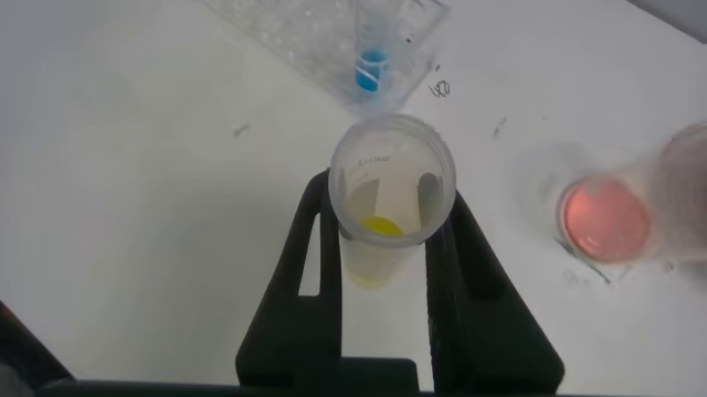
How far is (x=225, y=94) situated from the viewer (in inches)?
13.18

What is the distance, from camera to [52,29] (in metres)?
0.355

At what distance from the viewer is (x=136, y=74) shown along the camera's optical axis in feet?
1.120

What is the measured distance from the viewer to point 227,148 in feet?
1.057

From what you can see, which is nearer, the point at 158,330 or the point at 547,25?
the point at 158,330

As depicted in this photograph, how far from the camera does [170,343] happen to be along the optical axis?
0.934ft

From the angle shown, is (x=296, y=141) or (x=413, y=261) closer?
(x=413, y=261)

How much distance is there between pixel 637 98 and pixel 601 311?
0.653 feet

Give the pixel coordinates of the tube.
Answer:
(380, 238)

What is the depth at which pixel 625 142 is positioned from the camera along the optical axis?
31.8 centimetres

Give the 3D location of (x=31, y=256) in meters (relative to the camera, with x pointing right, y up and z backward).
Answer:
(-0.272, -0.046, -0.302)

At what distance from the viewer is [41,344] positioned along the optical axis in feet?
0.940

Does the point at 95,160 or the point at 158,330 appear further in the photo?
the point at 95,160

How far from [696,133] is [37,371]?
594mm

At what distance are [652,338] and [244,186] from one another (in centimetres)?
35.3

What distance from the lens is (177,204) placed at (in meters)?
0.311

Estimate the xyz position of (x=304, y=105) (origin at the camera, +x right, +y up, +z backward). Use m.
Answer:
(-0.043, 0.090, -0.331)

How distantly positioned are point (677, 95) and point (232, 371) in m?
0.459
